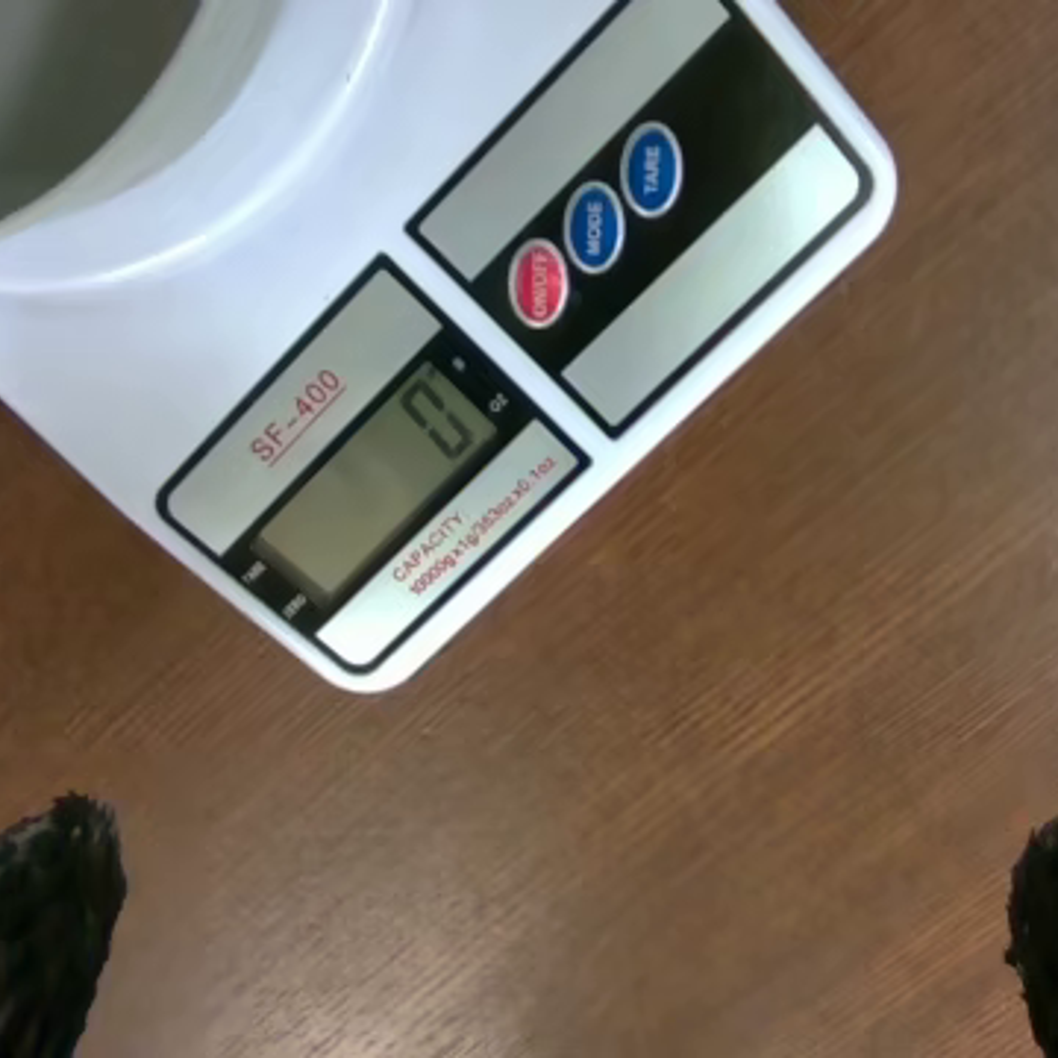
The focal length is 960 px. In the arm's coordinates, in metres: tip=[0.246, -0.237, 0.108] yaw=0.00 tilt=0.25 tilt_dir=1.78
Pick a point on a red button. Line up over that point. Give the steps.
Red button: pixel (539, 274)
Spot straight below the gripper: (606, 573)
Error right in the image ≈ -0.013 m
Error up in the image ≈ 0.062 m
Image right, in the arm's axes = (cos(yaw), sin(yaw)) = (cos(0.00), sin(0.00)) = (1.000, 0.000)
Image up, in the arm's axes = (-sin(yaw), cos(yaw)) = (0.000, 1.000)
Move = error right × image right + error up × image up = -0.013 × (1.000, 0.000) + 0.062 × (0.000, 1.000) = (-0.013, 0.062) m
Target = tip + move = (0.246, -0.237) + (-0.013, 0.062) = (0.233, -0.175) m
Distance to move = √((-0.013)² + 0.062²) = 0.063 m
Already lined up (within 0.02 m)? 0.063 ≥ 0.02, so no
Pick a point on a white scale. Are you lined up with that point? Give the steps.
White scale: pixel (357, 342)
Spot straight below the gripper: (606, 573)
Error right in the image ≈ -0.047 m
Error up in the image ≈ 0.050 m
Image right, in the arm's axes = (cos(yaw), sin(yaw)) = (cos(0.00), sin(0.00)) = (1.000, 0.000)
Image up, in the arm's axes = (-sin(yaw), cos(yaw)) = (0.000, 1.000)
Move = error right × image right + error up × image up = -0.047 × (1.000, 0.000) + 0.050 × (0.000, 1.000) = (-0.047, 0.050) m
Target = tip + move = (0.246, -0.237) + (-0.047, 0.050) = (0.199, -0.187) m
Distance to move = √((-0.047)² + 0.050²) = 0.069 m
Lined up (within 0.02 m)? 0.069 ≥ 0.02, so no
